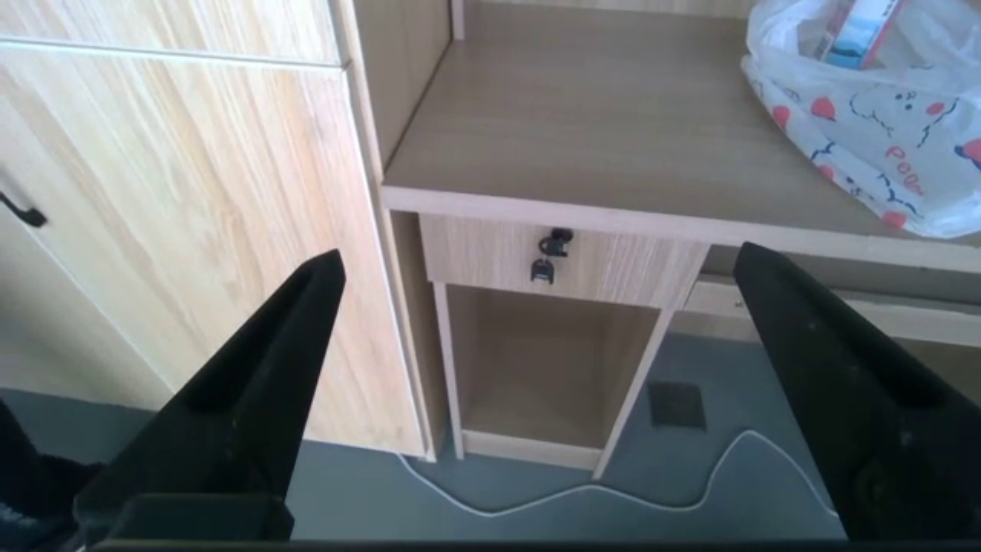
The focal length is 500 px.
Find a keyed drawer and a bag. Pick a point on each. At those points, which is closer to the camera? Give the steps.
Keyed drawer: at (621, 269), depth ~ 50.7 cm
Bag: at (880, 121), depth ~ 42.3 cm
Compare the depths: 42.3 < 50.7
Closer to the camera: bag
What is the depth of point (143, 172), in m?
0.477
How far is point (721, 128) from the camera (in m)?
0.521
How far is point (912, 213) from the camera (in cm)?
40.2
